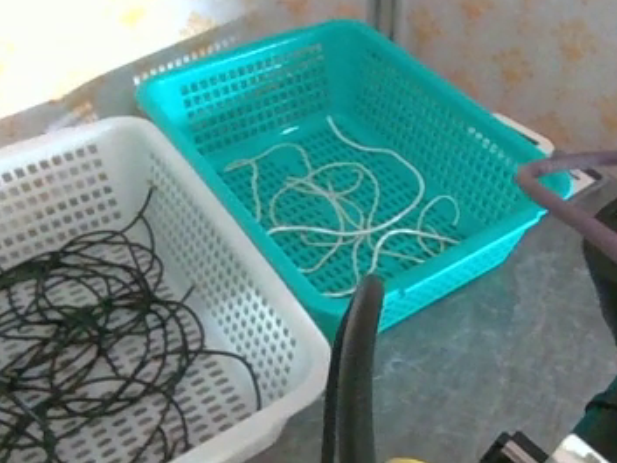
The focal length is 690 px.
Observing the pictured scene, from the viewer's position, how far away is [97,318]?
23.23 inches

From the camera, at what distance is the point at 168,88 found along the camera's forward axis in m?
0.69

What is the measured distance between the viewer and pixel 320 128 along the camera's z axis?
2.574ft

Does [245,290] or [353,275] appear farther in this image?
[353,275]

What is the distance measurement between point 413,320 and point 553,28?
39.5 cm

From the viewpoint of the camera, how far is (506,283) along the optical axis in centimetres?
61.9

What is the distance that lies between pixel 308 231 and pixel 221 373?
0.17 m

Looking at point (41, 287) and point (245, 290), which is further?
point (41, 287)

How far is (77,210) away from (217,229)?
0.597ft

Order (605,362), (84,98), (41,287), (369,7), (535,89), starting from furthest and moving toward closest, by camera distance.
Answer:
(369,7) → (535,89) → (84,98) → (41,287) → (605,362)

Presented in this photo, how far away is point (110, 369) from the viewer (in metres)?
0.56

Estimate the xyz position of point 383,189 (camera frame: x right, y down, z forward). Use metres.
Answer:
(0.078, -0.043, 0.707)

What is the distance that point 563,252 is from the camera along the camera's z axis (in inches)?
25.43

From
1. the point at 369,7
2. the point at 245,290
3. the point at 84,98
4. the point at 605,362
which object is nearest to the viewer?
the point at 245,290

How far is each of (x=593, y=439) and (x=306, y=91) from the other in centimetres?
57.3

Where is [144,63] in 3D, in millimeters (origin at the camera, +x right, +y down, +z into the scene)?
(-166, -171, 726)

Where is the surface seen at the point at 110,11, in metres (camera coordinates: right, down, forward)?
(-0.184, -0.207, 0.672)

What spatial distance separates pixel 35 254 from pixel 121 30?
228 mm

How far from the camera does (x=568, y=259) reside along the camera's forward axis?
2.094ft

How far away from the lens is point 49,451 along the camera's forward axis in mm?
507

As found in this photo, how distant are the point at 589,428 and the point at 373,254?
37.8cm

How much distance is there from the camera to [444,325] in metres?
0.59

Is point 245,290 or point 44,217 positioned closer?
point 245,290
